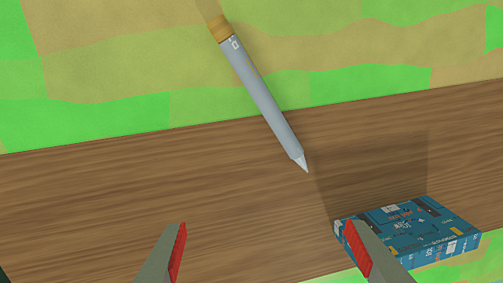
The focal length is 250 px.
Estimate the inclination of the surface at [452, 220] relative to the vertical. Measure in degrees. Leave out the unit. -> 0
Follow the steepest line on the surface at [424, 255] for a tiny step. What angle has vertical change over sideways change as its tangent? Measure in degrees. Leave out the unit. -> 0
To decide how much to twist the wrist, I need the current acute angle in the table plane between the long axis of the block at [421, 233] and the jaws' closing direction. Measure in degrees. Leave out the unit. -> 8
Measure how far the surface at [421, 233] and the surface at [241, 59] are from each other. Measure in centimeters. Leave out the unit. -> 22.8
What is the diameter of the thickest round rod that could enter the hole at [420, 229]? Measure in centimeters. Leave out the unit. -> 3.0
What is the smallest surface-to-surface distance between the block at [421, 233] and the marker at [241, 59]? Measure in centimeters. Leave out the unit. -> 7.6
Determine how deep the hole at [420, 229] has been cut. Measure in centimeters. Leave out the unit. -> 0.3
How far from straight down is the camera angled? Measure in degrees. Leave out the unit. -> 25
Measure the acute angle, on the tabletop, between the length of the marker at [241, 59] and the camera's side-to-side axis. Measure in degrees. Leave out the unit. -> 58
